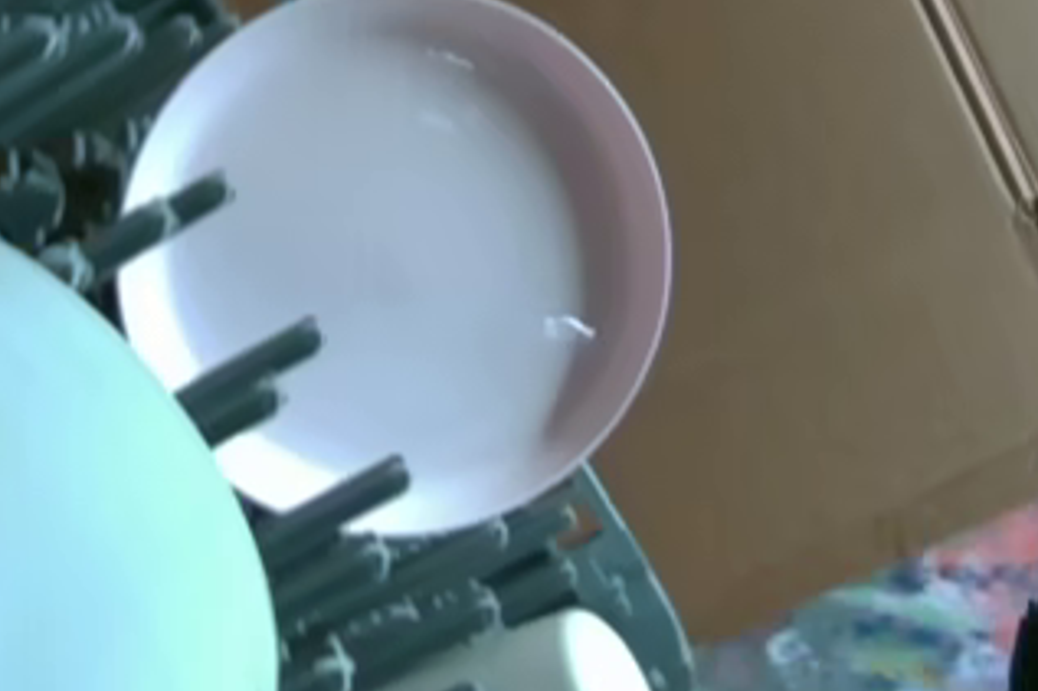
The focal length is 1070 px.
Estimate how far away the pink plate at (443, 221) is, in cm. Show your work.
Physical size ≈ 18.5 cm
Edge pixels: (244, 32), (558, 479)
Size in pixels = √((558 − 244)² + (479 − 32)²) = 546 px
Distance from the camera = focal length × physical size ÷ size in pixels = 1070 × 18.5 ÷ 546 = 36.3 cm
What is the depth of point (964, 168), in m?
0.789
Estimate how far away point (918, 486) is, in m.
0.839
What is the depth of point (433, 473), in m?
0.371
